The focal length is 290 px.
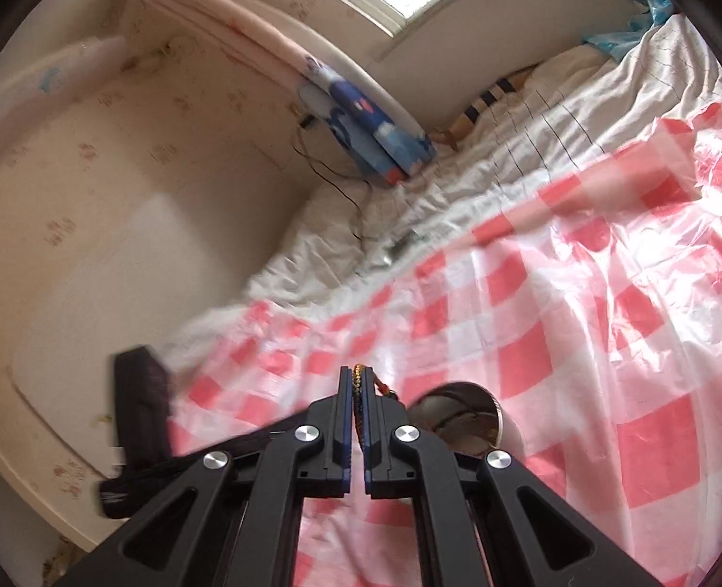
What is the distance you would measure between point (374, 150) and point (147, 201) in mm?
787

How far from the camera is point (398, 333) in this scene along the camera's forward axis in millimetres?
387

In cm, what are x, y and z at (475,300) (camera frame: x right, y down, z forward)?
(13.2, 0.7, 31.8)

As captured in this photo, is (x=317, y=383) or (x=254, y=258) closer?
(x=317, y=383)

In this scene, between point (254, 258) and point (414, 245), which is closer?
point (414, 245)

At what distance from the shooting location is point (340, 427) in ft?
0.275

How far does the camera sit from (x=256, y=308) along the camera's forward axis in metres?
0.586

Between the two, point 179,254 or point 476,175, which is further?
point 179,254

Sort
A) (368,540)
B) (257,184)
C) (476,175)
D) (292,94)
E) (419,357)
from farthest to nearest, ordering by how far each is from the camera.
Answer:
(257,184) > (292,94) > (476,175) > (419,357) > (368,540)

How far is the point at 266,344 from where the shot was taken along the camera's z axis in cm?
54.9

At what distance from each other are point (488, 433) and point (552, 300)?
0.124 metres

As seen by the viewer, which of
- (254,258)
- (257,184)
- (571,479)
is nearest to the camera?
(571,479)

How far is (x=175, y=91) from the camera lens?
3.152ft

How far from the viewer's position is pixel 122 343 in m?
0.622

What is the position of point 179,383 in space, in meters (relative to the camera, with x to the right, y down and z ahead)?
(-0.357, 0.173, 0.475)

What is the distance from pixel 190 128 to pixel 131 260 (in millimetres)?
682

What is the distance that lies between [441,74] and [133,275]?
3.768 ft

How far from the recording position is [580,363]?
153mm

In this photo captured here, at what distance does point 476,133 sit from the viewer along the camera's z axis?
665mm

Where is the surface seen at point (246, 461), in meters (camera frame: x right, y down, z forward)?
(-0.033, 0.049, 0.070)

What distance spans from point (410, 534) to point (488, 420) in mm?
110

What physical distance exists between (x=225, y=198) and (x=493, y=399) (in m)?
1.106

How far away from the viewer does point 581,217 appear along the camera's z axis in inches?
9.86
